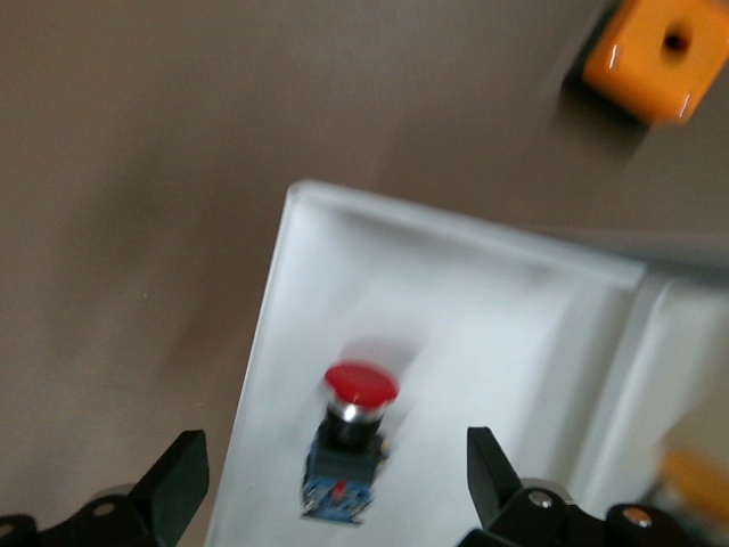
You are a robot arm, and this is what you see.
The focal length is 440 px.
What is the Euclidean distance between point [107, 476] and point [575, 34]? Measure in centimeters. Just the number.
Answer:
56.5
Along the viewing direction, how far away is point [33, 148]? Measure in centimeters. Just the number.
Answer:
35.0
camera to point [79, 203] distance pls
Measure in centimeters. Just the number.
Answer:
36.0
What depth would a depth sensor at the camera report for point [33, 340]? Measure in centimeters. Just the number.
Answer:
37.8
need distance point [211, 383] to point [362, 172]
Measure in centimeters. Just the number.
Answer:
23.0
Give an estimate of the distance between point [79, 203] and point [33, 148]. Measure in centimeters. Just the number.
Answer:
5.3
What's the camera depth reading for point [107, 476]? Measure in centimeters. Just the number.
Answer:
40.4
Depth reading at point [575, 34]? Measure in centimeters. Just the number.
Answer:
35.9
